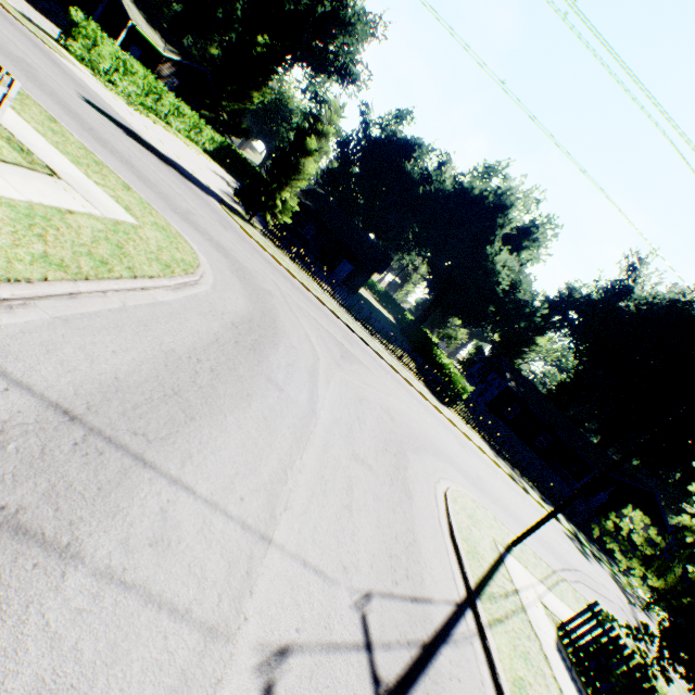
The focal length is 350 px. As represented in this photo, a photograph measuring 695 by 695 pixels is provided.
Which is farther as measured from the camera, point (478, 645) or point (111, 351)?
point (478, 645)

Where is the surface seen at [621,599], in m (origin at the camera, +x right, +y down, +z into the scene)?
(13.88, 12.78, 17.59)

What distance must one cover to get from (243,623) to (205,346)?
4.71 m

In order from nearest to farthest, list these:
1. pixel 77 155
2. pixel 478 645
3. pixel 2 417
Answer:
pixel 2 417 < pixel 478 645 < pixel 77 155

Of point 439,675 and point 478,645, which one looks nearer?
point 439,675

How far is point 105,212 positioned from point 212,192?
14666 mm

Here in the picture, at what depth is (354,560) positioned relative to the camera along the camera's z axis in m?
5.20

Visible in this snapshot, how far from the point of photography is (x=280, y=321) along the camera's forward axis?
1144 cm

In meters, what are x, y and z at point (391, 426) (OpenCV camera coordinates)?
(1.47, 2.62, 11.58)

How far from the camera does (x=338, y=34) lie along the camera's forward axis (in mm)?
44250

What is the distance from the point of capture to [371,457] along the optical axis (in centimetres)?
853

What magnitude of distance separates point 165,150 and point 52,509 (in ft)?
75.2

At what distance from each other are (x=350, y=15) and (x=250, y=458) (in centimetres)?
5460

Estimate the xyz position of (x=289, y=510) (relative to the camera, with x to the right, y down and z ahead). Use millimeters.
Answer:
(-835, 2348, 4992)

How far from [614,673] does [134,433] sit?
678cm

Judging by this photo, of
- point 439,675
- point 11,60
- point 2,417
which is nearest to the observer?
point 2,417

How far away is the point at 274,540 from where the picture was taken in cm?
439

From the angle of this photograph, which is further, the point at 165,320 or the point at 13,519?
the point at 165,320

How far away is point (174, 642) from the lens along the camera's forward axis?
284 cm

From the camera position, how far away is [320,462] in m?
6.63

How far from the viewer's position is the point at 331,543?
202 inches

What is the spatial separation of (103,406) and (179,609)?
2354 mm

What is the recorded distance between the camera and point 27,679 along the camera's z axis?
7.09 feet
